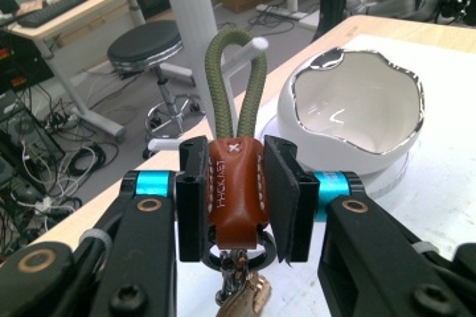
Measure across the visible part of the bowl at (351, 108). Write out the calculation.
True size ≈ 13.1 cm
Edges: (278, 105), (424, 117)
Size in pixels = √((424 - 278)² + (117 - 105)²) = 146 px
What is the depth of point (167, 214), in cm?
6.9
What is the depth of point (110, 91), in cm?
190.6
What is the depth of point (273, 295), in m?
0.25
